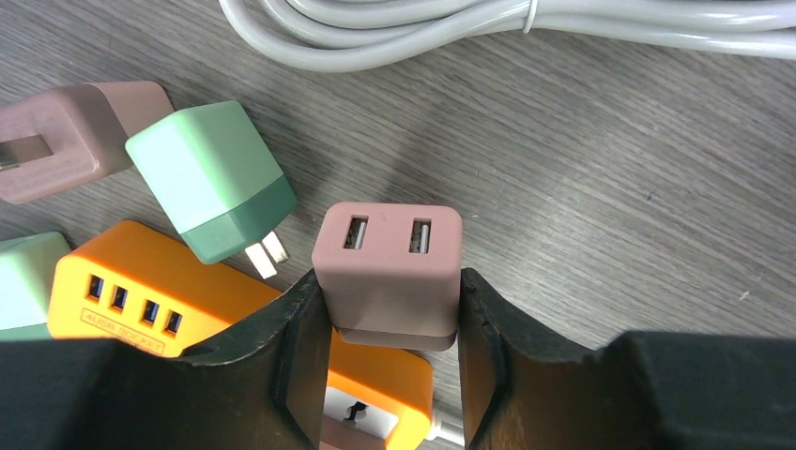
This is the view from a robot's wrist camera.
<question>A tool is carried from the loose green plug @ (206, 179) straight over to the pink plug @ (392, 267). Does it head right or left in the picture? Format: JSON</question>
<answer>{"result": "right"}</answer>
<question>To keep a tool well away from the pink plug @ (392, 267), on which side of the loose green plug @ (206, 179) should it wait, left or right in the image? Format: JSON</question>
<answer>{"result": "left"}</answer>
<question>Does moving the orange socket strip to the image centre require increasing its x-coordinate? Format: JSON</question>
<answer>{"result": "yes"}</answer>
